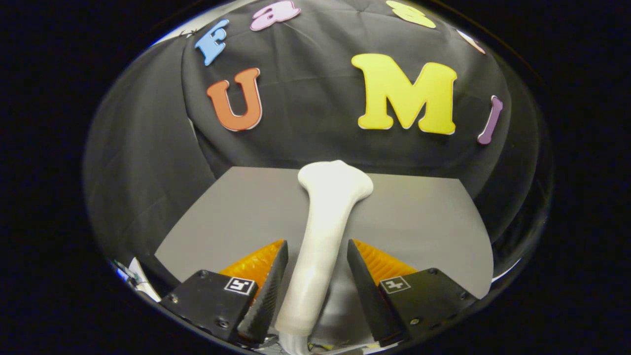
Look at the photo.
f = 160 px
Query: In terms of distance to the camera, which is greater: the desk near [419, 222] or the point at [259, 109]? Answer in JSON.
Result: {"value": "point at [259, 109]"}
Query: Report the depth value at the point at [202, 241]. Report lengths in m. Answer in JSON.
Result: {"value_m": 0.172}
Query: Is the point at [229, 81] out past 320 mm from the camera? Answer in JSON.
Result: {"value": true}
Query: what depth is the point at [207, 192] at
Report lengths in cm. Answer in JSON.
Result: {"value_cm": 28.1}
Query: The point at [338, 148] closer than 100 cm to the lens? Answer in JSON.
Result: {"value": true}
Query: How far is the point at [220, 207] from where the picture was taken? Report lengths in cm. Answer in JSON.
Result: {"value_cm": 23.7}
